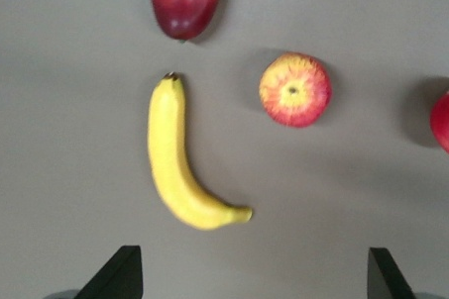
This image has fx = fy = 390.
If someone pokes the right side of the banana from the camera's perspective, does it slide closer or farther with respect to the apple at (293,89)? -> farther
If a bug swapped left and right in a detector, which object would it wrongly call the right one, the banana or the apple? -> the banana
